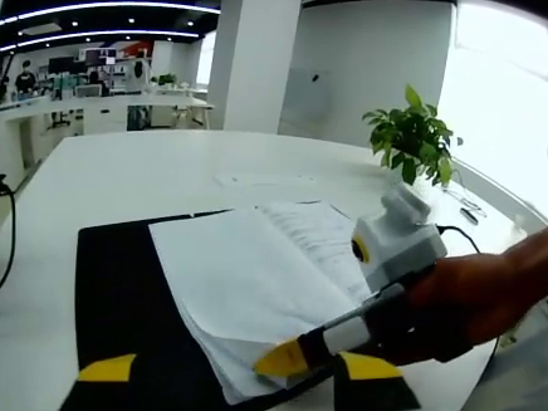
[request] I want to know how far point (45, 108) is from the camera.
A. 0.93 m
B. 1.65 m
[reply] B
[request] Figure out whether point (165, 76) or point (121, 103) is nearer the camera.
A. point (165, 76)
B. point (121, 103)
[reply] B
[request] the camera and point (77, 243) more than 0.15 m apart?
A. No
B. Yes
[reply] B
